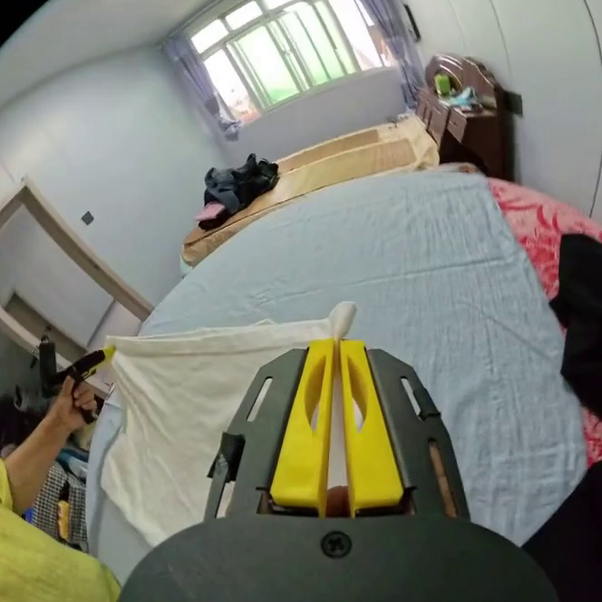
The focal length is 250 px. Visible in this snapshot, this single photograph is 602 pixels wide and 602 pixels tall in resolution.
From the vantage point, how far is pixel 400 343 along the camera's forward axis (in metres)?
0.38

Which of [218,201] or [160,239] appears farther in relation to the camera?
[160,239]

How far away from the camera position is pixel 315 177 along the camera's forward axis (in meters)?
2.24

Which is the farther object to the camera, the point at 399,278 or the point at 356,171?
the point at 356,171

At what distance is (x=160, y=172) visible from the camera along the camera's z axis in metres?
3.14

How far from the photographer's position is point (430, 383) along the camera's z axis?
0.31 meters

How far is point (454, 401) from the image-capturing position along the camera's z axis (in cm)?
27.8

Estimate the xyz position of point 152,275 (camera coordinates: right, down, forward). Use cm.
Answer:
(-187.7, -39.3, 300.4)

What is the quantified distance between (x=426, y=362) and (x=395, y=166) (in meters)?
1.85

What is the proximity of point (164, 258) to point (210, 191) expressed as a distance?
3.732ft

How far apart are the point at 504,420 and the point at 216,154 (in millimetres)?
4793

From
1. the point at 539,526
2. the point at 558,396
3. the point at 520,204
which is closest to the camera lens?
the point at 539,526

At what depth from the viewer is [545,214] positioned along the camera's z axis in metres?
0.41

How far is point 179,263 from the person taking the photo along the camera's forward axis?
3276 millimetres

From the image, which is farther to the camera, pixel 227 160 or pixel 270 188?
pixel 227 160

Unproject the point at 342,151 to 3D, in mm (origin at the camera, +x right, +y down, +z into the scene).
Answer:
(385, -1640, 2556)

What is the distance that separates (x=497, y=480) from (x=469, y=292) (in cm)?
30.5

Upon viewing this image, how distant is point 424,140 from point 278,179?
5.102ft

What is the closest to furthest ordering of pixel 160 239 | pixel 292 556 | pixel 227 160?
pixel 292 556, pixel 160 239, pixel 227 160

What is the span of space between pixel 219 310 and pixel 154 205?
321.7cm

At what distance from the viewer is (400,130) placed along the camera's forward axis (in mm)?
2458

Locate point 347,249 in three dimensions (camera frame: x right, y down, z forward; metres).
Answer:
(0.111, -0.128, 0.616)

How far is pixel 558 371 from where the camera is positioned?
222 mm
